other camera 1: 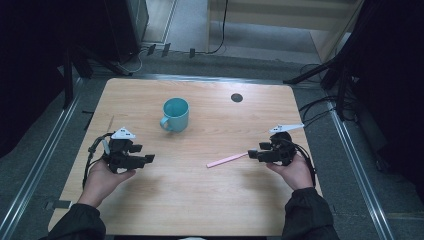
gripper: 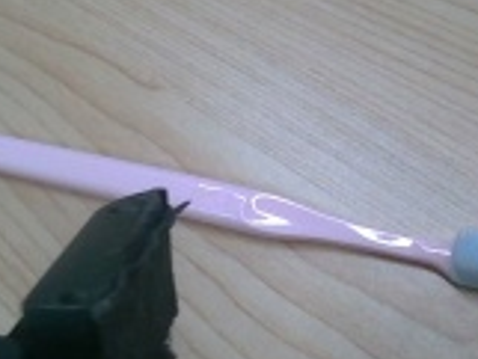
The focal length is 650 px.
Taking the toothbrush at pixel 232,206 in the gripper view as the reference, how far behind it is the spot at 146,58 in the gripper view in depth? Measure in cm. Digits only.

3.7

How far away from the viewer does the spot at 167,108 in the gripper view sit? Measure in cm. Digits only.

21.4

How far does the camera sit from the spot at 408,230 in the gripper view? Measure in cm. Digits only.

17.0

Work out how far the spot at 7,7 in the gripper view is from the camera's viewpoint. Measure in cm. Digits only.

26.1

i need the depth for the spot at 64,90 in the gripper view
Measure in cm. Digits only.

23.2

